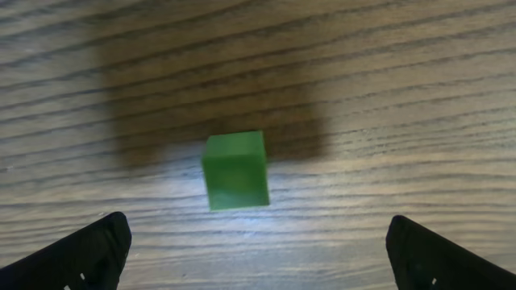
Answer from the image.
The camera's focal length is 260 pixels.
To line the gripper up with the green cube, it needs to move 0.4 inches to the left.
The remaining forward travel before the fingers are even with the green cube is 0.7 inches.
